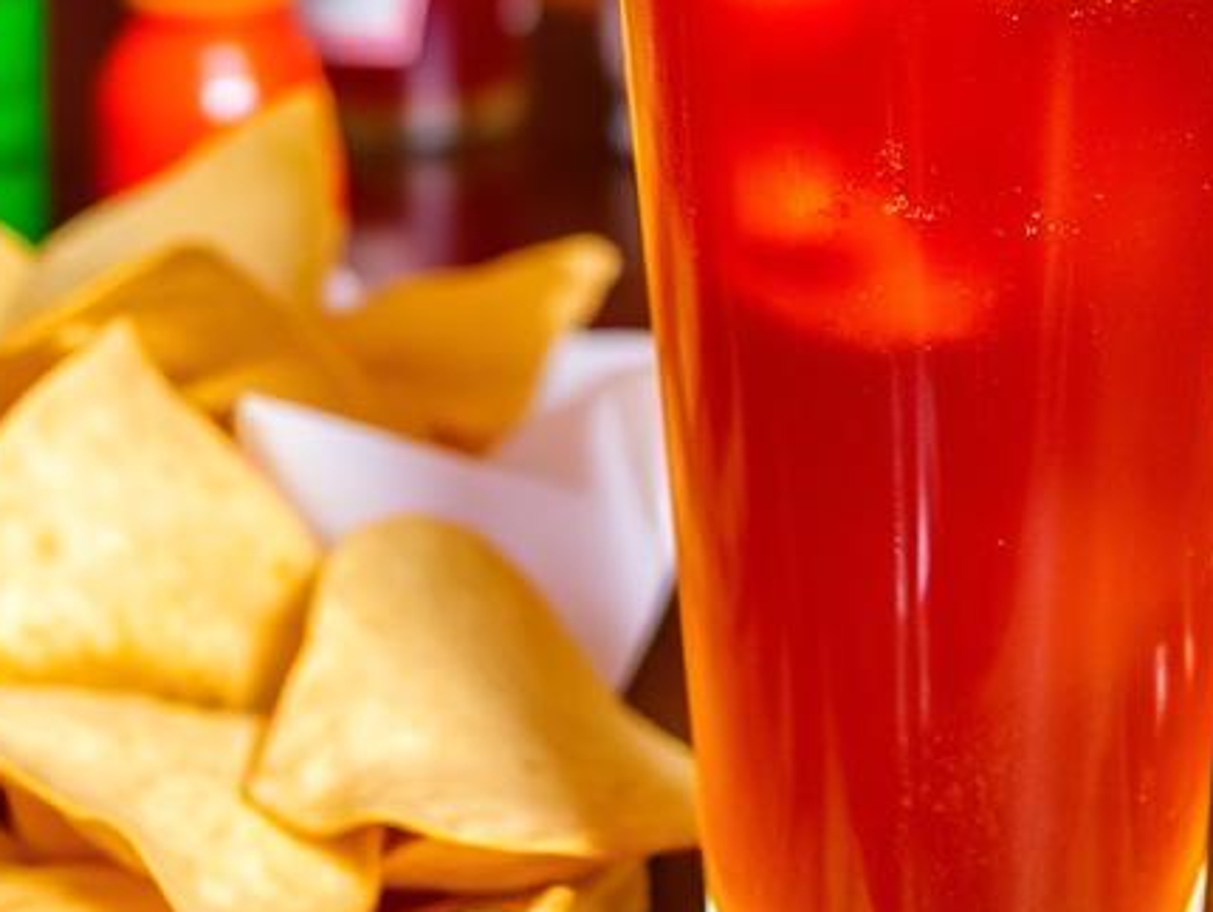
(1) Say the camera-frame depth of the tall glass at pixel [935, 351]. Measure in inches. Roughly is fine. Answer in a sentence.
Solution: The tall glass at pixel [935, 351] is at a depth of 20 inches.
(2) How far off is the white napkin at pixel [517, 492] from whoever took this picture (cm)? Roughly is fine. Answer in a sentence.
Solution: Measured from the camera, the white napkin at pixel [517, 492] is 58 centimetres away.
